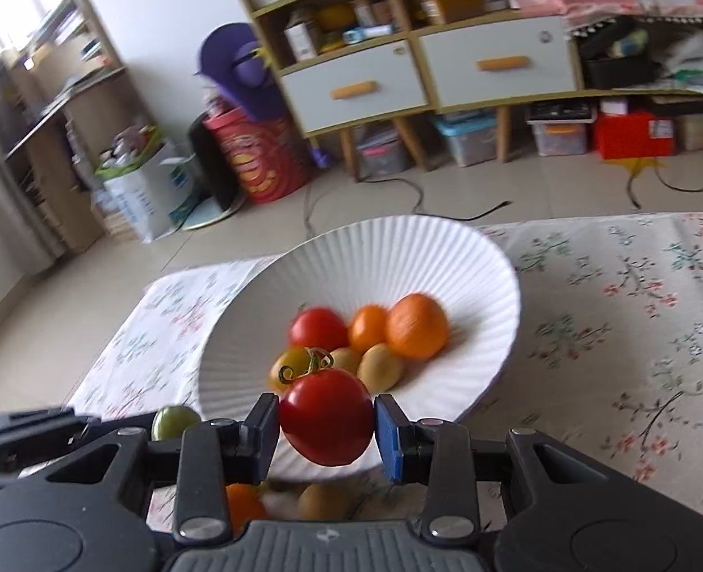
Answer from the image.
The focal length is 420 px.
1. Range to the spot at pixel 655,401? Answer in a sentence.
Its depth is about 176mm.
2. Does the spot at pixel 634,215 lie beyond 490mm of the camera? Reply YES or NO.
NO
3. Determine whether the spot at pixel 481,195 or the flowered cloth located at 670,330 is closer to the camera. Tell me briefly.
Closer: the flowered cloth located at 670,330
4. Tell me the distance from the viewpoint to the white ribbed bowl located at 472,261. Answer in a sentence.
The depth is 253mm.
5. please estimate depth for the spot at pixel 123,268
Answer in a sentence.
The spot at pixel 123,268 sits about 1453mm away.
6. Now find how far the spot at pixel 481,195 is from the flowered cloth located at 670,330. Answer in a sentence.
That's roughly 818mm.
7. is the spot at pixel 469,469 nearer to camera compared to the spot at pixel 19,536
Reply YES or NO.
NO
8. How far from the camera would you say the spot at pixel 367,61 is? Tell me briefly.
Roughly 930mm from the viewpoint.
